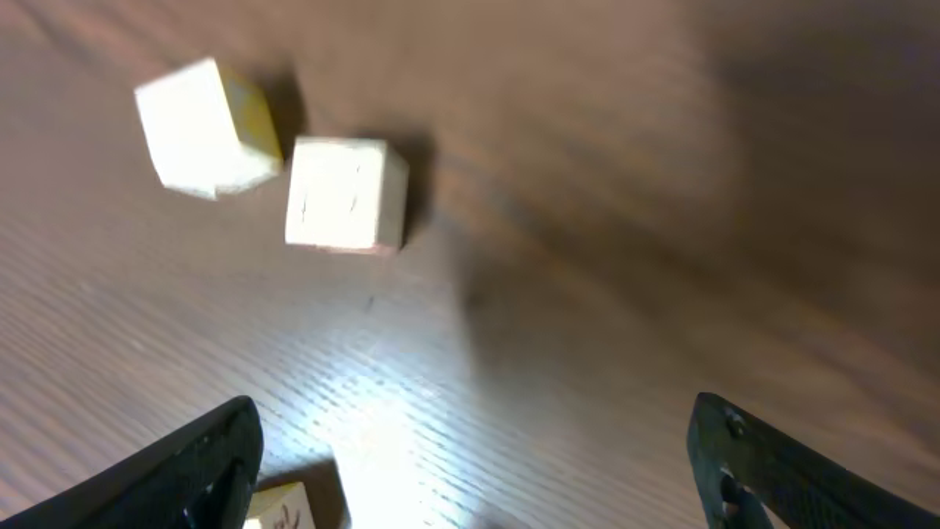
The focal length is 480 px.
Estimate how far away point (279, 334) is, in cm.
17.4
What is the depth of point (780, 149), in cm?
15.6
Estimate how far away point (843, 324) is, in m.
0.15
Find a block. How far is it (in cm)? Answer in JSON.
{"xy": [210, 134], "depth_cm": 15.2}
